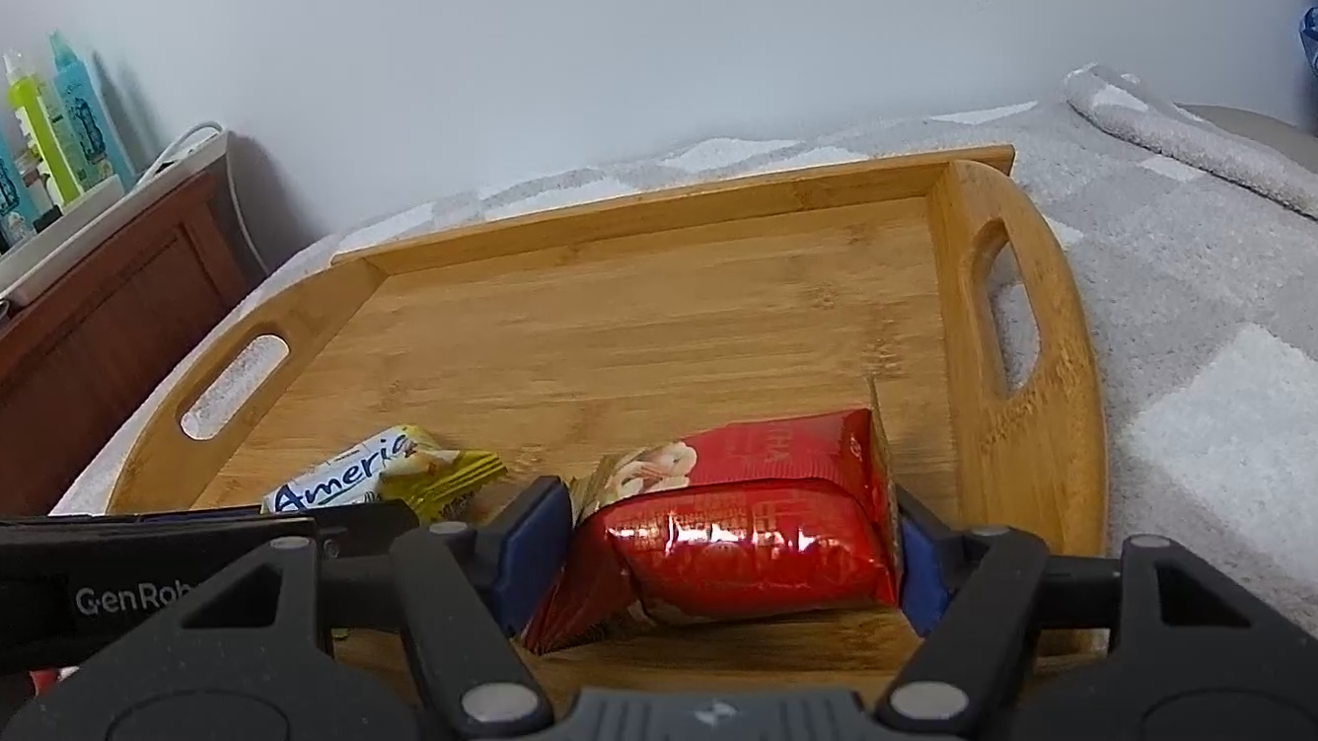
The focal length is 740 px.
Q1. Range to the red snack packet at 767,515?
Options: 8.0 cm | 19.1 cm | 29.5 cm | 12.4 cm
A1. 12.4 cm

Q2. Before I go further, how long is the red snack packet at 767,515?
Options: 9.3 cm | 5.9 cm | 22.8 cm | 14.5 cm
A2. 5.9 cm

